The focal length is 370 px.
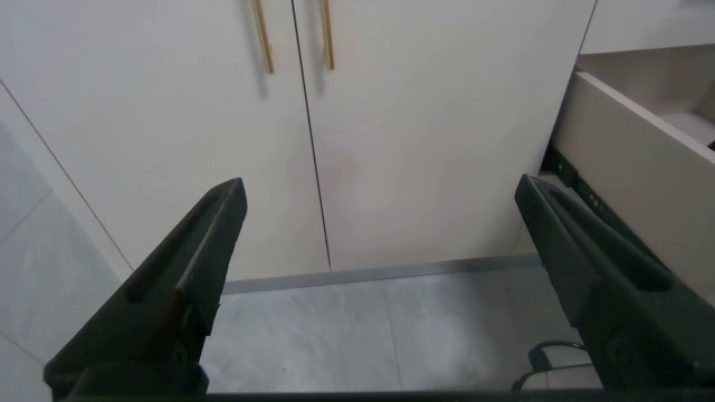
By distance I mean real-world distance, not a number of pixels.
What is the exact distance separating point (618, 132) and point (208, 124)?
58.2cm

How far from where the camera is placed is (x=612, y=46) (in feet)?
1.745

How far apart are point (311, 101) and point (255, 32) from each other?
11.7cm

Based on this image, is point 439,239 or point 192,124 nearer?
point 192,124

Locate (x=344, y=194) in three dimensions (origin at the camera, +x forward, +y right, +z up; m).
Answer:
(0.660, -0.019, 0.019)

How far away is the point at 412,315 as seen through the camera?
2.699ft

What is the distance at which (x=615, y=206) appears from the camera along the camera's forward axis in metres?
0.505

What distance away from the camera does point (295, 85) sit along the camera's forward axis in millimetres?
525

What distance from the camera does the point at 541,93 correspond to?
0.568 meters

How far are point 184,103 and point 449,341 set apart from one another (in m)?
0.668

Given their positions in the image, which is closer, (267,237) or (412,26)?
(412,26)

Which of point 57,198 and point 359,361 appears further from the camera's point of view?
point 359,361

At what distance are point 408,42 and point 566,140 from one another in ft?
1.051

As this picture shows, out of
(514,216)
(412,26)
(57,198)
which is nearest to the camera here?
(412,26)

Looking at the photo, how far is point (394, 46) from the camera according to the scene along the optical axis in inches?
19.78

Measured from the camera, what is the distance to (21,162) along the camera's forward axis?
0.543m

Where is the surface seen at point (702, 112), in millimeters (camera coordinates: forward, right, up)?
(694, 665, 179)

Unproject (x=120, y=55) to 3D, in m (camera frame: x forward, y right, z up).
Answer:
(0.475, -0.308, 0.196)

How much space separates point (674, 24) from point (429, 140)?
37.9 centimetres

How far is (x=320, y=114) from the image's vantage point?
1.825 feet

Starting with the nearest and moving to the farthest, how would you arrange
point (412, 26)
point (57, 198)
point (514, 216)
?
point (412, 26) → point (57, 198) → point (514, 216)

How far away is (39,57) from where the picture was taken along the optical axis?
0.467 m

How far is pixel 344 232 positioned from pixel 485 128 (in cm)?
32.0
